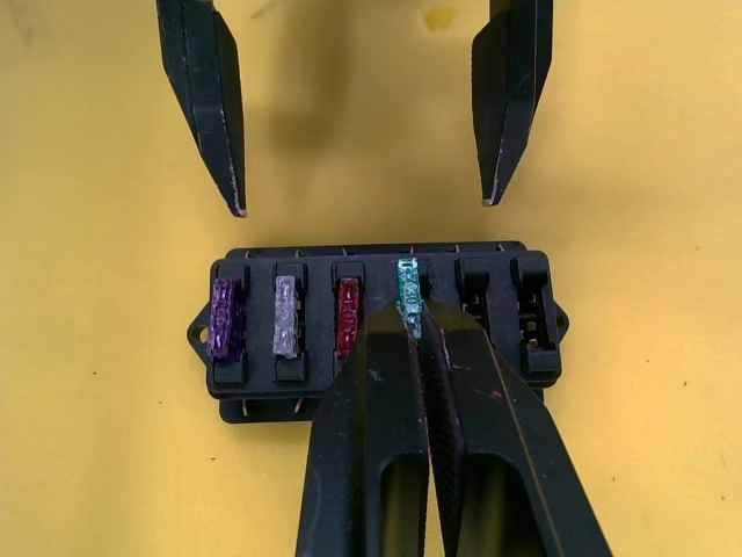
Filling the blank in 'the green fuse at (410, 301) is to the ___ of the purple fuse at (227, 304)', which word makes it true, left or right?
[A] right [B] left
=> [A] right
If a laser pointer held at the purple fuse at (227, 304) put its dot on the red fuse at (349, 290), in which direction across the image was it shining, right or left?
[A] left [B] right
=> [B] right
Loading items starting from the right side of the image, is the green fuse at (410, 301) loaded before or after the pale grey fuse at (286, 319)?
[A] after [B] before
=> [B] before
